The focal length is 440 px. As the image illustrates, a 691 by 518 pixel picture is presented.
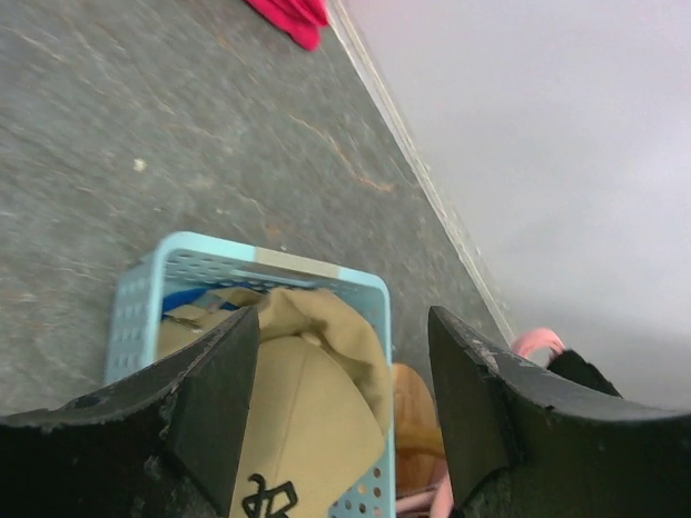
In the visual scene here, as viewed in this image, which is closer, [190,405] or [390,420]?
[190,405]

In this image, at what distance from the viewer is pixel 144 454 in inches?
2.52

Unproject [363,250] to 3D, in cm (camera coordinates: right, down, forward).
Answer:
(2.1, -1.0, 50.1)

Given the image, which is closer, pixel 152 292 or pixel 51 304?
pixel 152 292

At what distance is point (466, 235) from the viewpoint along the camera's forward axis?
65.2 centimetres

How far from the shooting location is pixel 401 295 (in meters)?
0.54

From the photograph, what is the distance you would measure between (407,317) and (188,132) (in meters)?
0.33

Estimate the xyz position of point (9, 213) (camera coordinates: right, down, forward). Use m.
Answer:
(-0.202, -0.027, 0.260)

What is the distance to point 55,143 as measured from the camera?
11.18 inches

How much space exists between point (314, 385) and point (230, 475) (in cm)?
18.8

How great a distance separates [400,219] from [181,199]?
0.986ft

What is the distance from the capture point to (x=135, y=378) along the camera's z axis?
8.8cm

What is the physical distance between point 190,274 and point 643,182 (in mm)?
510

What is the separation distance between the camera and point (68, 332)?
10.69 inches

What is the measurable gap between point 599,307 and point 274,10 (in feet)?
1.93

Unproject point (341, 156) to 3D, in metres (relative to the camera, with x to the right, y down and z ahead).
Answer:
(-0.005, -0.118, 0.500)

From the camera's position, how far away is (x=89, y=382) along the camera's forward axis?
10.83 inches

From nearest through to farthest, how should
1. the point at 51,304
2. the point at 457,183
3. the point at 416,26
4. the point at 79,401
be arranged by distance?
the point at 79,401
the point at 51,304
the point at 416,26
the point at 457,183

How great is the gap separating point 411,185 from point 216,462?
0.54 m

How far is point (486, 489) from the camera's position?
0.282ft

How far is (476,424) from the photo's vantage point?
0.09 metres

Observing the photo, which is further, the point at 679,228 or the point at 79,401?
the point at 679,228

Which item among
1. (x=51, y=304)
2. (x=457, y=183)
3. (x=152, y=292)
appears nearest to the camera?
(x=152, y=292)
